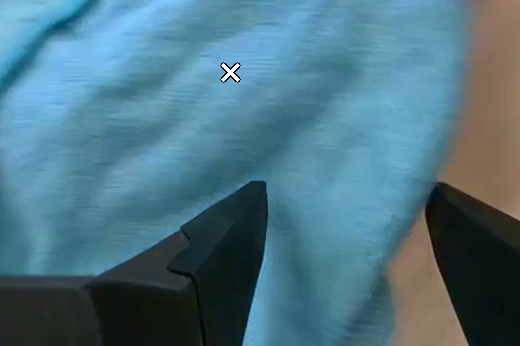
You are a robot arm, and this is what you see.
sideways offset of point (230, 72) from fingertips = 38mm to the left.
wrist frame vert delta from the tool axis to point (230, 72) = 31mm up.
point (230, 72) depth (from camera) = 126mm.
